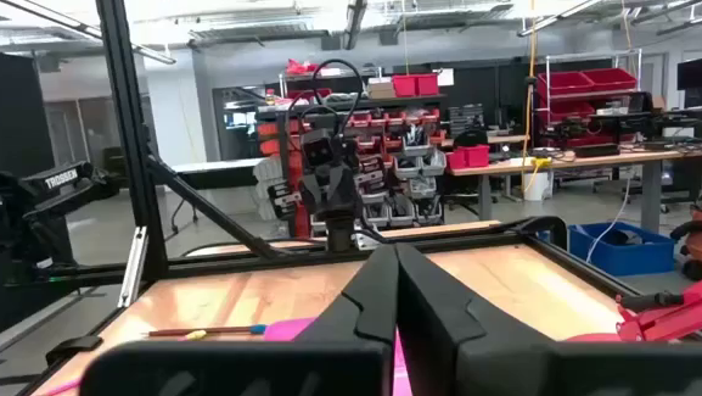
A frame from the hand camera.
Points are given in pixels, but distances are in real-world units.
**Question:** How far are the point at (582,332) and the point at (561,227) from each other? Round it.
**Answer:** 0.37 m.

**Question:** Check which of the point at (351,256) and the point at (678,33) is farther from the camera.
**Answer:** The point at (678,33).

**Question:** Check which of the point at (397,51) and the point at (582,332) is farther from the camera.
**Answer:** The point at (397,51).

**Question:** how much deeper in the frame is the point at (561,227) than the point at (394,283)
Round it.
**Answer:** 0.71 m.

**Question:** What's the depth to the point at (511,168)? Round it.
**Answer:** 2.40 m.

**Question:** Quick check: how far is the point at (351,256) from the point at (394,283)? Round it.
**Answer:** 0.70 m.

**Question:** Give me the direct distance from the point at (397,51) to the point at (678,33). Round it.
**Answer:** 3.46 m.

